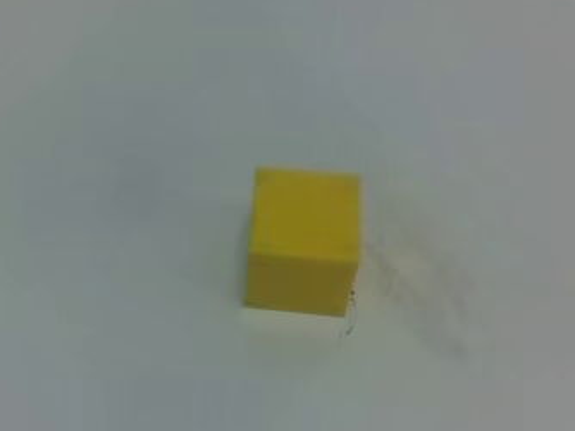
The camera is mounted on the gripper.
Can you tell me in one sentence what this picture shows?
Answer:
A single yellow cube sits on a plain, pale grey surface with a few faint smudges and small dark marks beside it.
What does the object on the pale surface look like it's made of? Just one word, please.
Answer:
Plastic
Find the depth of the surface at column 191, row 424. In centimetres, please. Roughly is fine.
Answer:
Its depth is about 38 centimeters.
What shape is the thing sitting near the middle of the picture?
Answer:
A cube
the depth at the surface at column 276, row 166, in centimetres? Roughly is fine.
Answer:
Maybe 45 centimeters.
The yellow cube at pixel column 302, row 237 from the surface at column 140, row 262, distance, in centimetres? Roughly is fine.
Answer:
~8 centimeters
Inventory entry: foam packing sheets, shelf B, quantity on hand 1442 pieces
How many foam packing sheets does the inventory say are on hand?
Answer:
The inventory lists 1442 pieces on hand.
